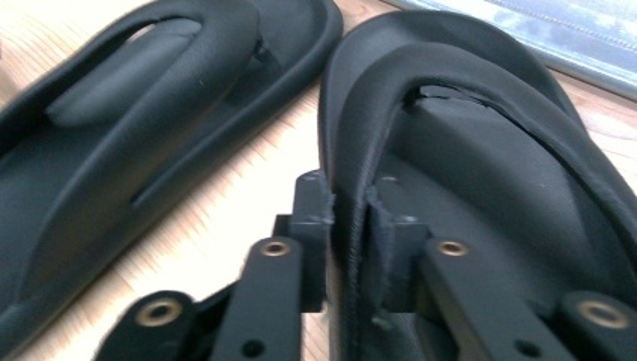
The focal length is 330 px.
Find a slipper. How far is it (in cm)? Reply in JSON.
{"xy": [129, 124], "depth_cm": 12.8}
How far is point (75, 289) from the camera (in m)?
0.15
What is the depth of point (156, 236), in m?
0.17
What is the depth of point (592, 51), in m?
0.16
